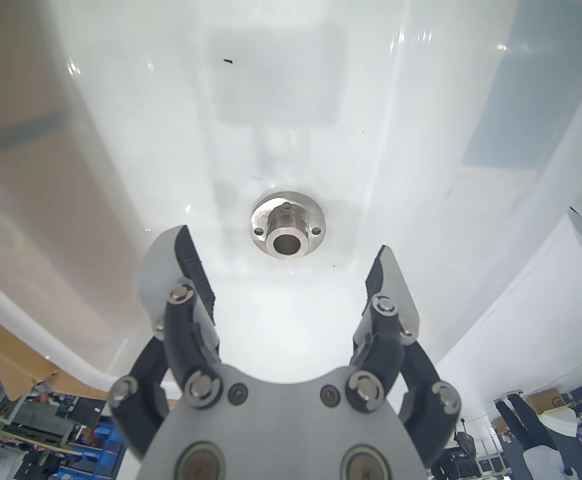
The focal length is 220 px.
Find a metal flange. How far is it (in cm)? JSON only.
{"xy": [287, 224], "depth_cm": 14.0}
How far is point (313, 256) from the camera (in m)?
0.186
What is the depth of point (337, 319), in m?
0.247
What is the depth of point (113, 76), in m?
0.107
